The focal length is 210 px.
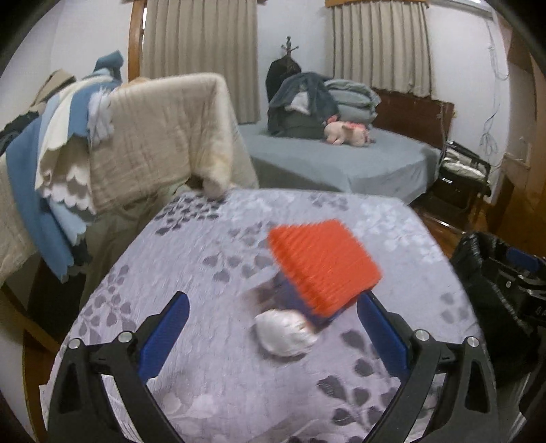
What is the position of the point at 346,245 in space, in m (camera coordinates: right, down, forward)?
(0.088, 0.016, 0.238)

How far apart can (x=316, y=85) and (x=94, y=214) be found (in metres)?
1.509

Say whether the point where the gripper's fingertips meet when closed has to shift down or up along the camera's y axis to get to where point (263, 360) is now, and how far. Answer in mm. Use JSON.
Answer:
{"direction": "down", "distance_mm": 92}

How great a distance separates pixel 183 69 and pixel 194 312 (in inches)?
99.55

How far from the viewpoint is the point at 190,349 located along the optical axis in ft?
0.600

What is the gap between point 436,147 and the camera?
1624 mm

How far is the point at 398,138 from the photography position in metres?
1.666

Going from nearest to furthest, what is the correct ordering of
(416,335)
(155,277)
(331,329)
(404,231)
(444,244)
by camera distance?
(416,335) < (331,329) < (155,277) < (404,231) < (444,244)

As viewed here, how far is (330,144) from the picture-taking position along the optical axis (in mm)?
1178

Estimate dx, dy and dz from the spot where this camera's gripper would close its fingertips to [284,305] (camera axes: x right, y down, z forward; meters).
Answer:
(0.013, 0.052, 0.104)

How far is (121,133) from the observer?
32.2 centimetres

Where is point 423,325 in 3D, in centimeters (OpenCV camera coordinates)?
(18.5, 11.5, 18.7)

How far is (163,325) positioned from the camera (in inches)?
3.10

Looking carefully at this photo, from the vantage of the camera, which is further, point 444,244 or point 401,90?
point 401,90

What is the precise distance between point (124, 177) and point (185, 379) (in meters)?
0.429

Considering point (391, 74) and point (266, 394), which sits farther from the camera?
point (391, 74)

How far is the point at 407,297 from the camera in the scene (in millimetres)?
228

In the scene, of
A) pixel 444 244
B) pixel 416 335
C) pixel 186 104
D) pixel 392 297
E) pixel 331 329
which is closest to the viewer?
pixel 416 335

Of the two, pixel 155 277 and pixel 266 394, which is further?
pixel 155 277

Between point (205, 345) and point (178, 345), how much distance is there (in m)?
0.031

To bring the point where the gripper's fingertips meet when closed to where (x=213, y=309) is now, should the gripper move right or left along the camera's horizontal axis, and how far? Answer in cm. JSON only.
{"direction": "left", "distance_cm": 7.0}

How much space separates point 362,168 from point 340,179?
0.585 ft

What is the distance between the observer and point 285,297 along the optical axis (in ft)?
0.804

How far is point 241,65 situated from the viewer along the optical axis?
1.991 m

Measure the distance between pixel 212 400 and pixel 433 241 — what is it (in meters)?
0.426

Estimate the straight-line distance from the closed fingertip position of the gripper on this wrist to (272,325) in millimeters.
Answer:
64

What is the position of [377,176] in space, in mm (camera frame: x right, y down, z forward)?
(457, -243, 813)
